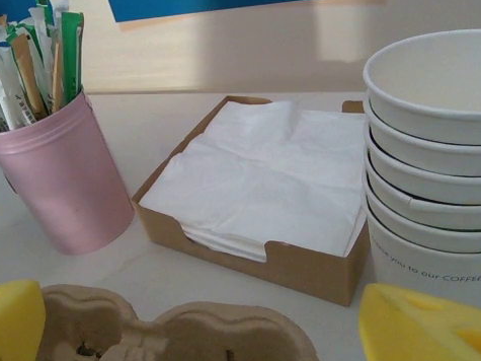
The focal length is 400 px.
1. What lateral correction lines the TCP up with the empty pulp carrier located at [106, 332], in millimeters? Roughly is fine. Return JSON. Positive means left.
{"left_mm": 63}
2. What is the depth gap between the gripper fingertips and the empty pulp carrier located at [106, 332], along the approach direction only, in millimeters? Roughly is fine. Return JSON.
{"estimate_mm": 119}
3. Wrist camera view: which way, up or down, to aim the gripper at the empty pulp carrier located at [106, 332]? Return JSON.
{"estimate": "down"}
